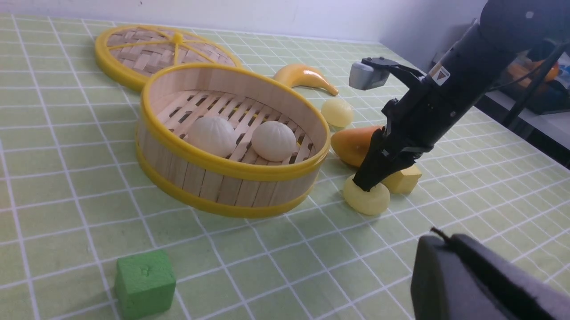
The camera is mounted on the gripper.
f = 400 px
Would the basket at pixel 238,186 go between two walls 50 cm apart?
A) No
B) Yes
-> B) Yes
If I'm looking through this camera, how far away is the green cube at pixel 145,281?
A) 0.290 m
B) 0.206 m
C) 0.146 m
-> A) 0.290 m
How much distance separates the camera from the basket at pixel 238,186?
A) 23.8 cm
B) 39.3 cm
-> B) 39.3 cm
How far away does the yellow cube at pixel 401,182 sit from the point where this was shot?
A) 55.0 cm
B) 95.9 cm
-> A) 55.0 cm
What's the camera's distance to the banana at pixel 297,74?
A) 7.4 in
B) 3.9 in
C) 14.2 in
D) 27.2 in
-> D) 27.2 in
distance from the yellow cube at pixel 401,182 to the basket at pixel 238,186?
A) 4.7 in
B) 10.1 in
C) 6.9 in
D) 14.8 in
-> B) 10.1 in
